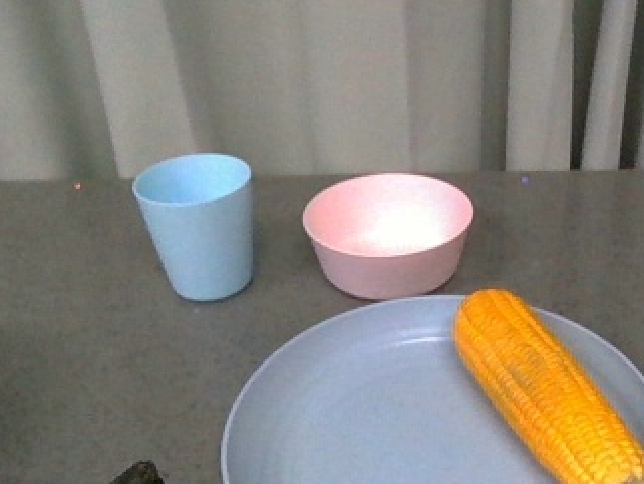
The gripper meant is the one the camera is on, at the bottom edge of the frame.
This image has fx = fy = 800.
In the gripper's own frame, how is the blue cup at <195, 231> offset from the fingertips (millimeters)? left 158 mm, down 150 mm and forward 393 mm
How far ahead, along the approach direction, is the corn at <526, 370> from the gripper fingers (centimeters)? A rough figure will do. 26 cm
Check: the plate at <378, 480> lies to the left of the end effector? yes
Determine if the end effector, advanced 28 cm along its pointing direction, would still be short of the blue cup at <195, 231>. yes
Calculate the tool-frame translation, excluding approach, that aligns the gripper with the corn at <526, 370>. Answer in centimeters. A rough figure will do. right 4 cm and down 17 cm
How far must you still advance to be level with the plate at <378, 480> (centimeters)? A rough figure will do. 23 cm
